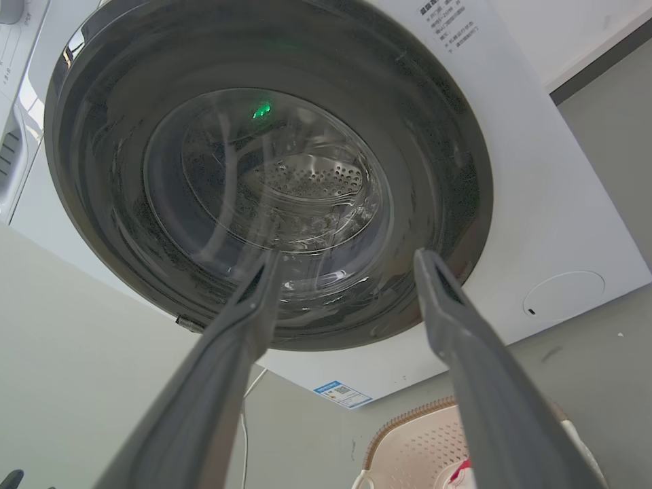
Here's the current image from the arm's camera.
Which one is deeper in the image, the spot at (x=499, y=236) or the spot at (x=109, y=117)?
The spot at (x=499, y=236).
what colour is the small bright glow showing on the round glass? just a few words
bright green
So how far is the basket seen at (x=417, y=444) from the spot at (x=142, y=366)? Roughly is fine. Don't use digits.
Forty-four inches.
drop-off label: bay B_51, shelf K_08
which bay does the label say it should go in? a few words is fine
bay B_51
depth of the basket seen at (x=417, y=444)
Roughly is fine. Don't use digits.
Twenty-one inches.
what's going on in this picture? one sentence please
a gripper is facing the round door of a white front-loading washing machine, with a basket on the floor nearby.
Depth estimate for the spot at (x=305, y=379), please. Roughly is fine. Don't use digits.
Twenty-seven inches.
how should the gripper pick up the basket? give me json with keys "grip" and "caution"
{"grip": "hold it firmly by the rim and lift slowly", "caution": "keep it level so nothing inside falls out"}
